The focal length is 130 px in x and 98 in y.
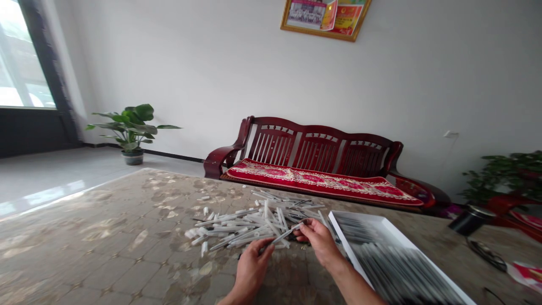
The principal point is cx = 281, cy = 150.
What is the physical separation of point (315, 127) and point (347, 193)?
2.933ft

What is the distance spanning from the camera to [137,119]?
4.566ft

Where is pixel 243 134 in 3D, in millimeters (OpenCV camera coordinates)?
(-394, -219, 1389)

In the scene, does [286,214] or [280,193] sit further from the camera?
[280,193]

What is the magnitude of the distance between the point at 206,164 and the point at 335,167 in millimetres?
1263

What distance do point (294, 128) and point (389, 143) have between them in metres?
1.079

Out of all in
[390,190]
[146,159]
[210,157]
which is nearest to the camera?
[210,157]

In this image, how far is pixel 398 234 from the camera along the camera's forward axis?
0.511m

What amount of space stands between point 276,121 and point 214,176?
92.8 cm

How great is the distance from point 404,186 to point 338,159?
0.664 meters

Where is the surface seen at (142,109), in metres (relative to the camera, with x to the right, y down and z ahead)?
(-1.368, -0.542, 1.309)

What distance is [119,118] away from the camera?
123.5 centimetres

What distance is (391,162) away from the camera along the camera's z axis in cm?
145.7

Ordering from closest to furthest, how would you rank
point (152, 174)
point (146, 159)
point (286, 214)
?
point (286, 214)
point (152, 174)
point (146, 159)

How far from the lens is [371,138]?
148.4 centimetres

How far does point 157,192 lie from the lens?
536 mm

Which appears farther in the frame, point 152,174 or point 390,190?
point 390,190

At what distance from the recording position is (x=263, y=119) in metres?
1.450

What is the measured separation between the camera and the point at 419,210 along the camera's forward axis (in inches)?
40.43

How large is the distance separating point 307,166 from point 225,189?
1.025m

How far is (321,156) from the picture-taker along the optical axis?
148.0 centimetres

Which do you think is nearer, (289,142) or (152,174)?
(152,174)

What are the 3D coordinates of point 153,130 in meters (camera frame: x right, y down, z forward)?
(-1.203, -0.252, 1.253)
